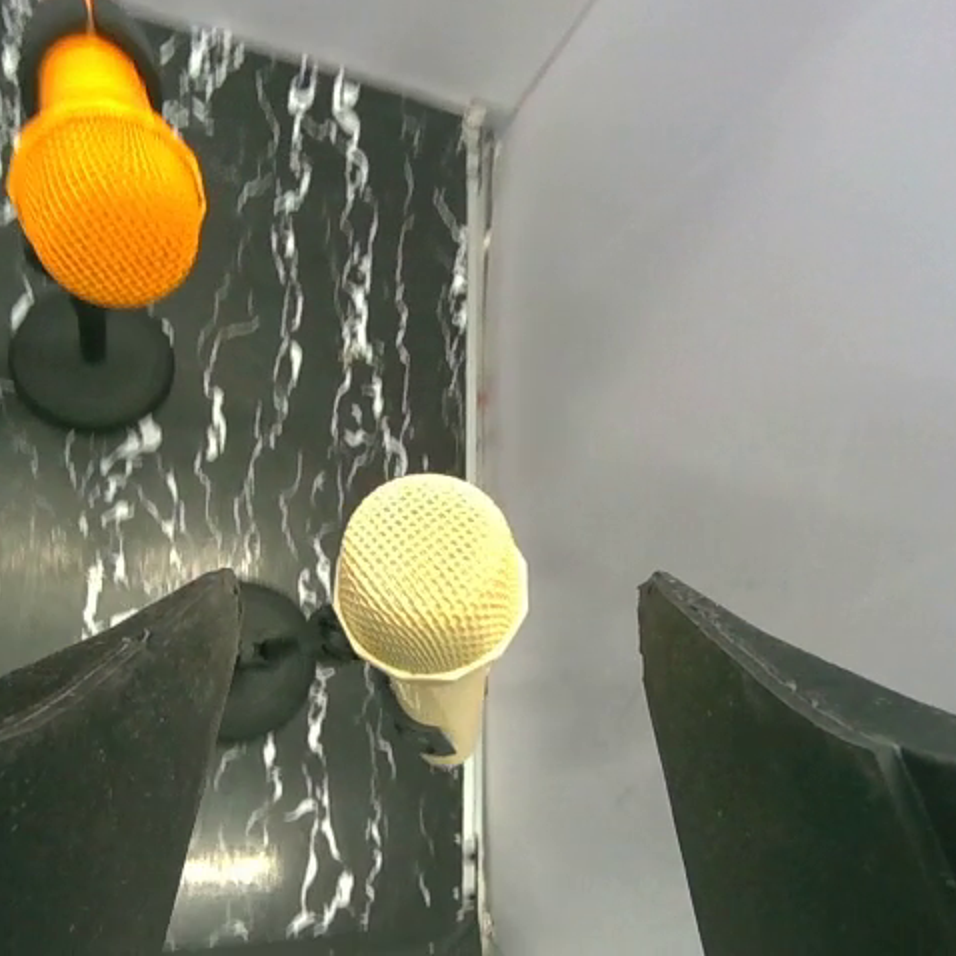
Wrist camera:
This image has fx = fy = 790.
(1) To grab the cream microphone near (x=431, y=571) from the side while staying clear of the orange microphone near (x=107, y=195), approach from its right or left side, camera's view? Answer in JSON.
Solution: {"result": "right"}
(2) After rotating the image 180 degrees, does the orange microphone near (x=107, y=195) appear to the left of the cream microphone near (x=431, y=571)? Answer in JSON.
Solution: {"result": "no"}
